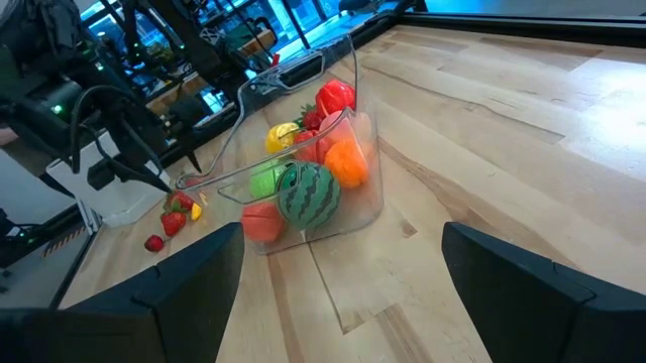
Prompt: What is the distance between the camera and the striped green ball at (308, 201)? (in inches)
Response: 11.3 inches or so.

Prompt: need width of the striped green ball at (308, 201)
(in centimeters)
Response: It measures about 5.6 centimeters.

